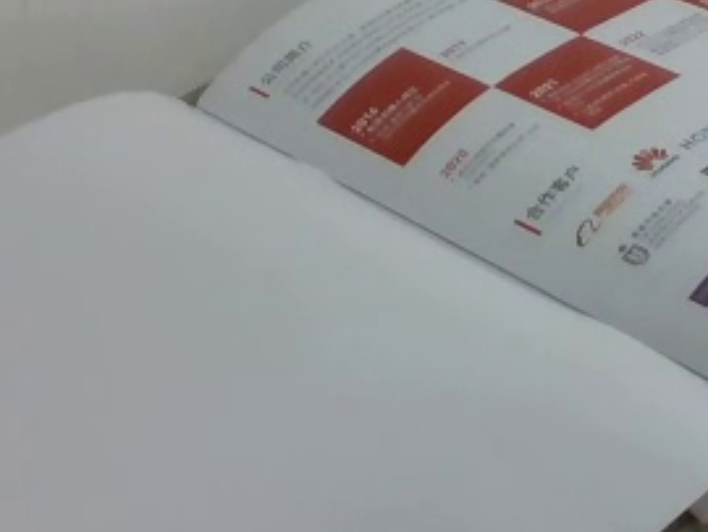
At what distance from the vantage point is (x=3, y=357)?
0.530m

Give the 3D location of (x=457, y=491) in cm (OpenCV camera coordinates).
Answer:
(2.9, 6.3, 44.1)

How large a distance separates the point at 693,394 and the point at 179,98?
305 mm

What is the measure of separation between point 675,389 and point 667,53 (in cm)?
16.6

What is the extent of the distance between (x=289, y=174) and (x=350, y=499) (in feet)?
0.536

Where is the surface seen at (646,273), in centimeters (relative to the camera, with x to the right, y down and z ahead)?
(8.9, 0.2, 47.9)

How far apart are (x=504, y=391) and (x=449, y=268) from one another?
63 mm

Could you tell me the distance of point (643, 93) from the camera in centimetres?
54.8

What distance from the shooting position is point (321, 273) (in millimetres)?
527

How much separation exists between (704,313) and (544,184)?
0.085m

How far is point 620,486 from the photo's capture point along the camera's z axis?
0.427 meters

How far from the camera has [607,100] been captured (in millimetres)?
548

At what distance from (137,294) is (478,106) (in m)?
0.137

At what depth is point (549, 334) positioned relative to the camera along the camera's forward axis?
1.568 feet

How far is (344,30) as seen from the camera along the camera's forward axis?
0.630 m

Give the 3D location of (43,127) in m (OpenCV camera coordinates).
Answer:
(-0.120, -0.054, 0.629)

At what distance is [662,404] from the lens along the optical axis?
1.459 ft

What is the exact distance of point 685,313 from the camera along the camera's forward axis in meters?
0.464
